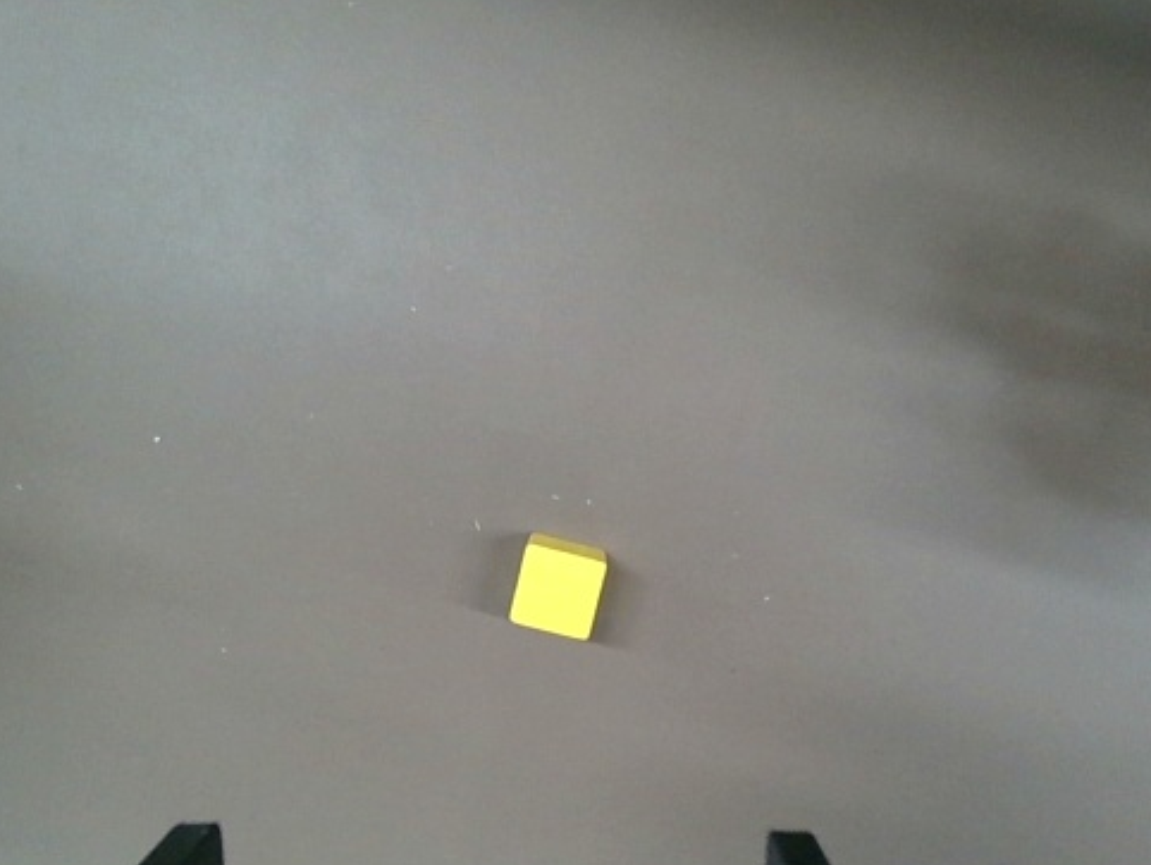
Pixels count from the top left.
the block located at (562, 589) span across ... 5.1 centimetres
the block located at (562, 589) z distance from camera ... 55.4 centimetres
